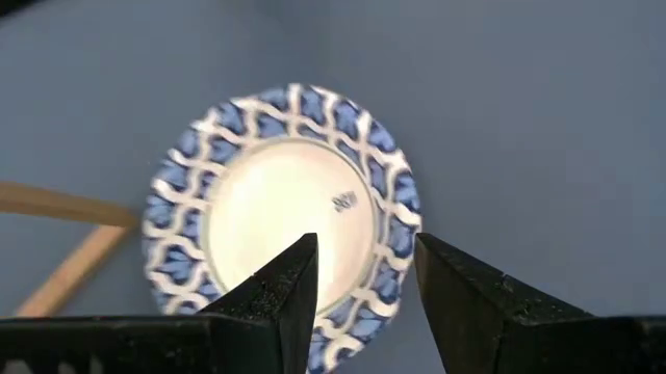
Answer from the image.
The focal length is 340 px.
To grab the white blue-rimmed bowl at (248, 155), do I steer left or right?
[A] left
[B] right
[A]
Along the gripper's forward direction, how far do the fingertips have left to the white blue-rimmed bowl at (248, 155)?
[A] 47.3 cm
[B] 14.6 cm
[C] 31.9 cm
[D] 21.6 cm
[B]
